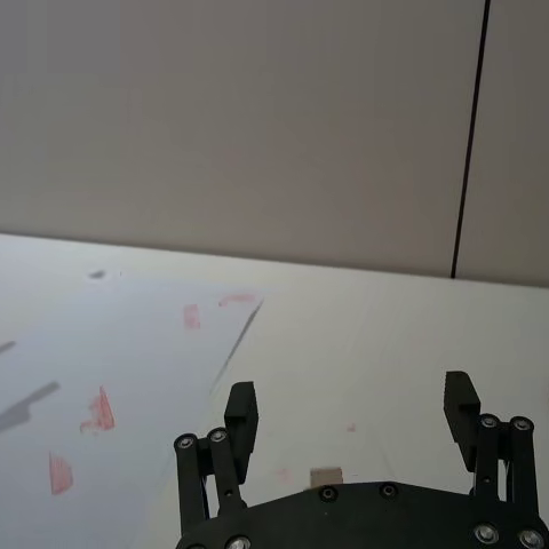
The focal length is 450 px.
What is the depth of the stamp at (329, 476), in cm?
30.5
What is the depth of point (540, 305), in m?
0.446
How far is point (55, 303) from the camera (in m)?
0.464
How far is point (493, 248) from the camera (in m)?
0.469
